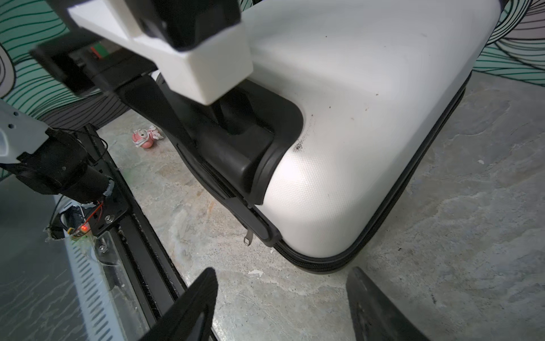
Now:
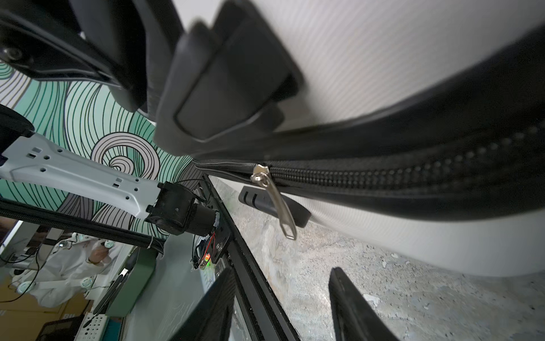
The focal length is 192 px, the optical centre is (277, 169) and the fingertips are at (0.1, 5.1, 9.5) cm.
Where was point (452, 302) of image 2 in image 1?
[300, 274]
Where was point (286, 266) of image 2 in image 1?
[194, 246]
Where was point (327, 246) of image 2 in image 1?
[235, 235]
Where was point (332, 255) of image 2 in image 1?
[238, 242]
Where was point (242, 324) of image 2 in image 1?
[131, 295]
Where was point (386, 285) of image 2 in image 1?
[269, 264]
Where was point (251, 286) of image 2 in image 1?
[148, 261]
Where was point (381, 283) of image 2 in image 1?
[266, 263]
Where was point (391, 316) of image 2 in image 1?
[267, 282]
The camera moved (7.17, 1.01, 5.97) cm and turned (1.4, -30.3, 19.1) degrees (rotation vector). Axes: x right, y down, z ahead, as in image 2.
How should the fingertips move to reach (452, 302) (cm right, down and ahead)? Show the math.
Match in image 1: (300, 274)
Lens distortion: small, but non-square pixels can throw off triangulation
Depth by eye ≈ 14.4 cm
Right of the camera ≈ 13.2 cm
Down from the camera ≈ 9.4 cm
From the fingertips = (right, down, depth) - fingertips = (13.2, 9.4, 14.4) - (0.1, 5.1, 9.5) = (13.1, 4.3, 4.9) cm
Between the fingers? no
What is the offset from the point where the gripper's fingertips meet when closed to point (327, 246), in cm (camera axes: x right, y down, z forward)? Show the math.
Match in image 1: (235, 235)
Lens distortion: small, but non-square pixels can throw off triangulation
Depth by eye ≈ 24.5 cm
Right of the camera ≈ 6.5 cm
Down from the camera ≈ 9.2 cm
From the fingertips = (right, down, depth) - fingertips = (6.5, 9.2, 24.5) - (0.1, 5.1, 9.5) = (6.4, 4.1, 15.0) cm
Between the fingers? no
